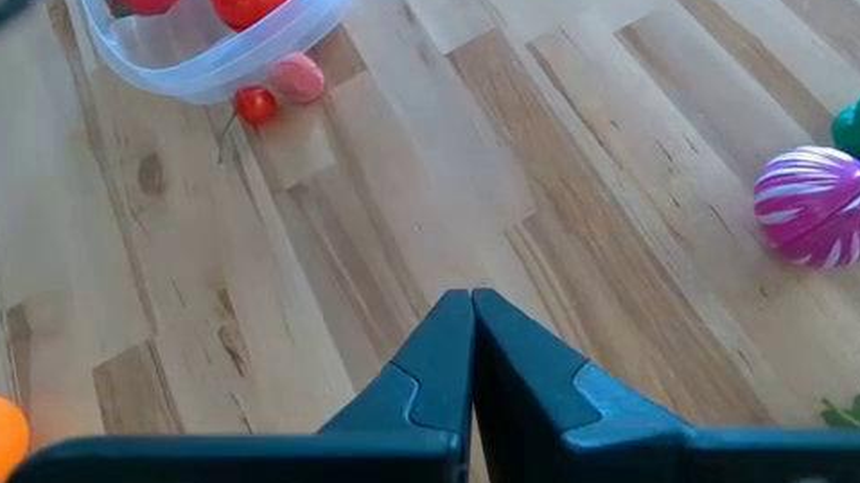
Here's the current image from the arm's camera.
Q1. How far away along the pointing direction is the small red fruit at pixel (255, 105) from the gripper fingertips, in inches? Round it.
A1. 11 inches

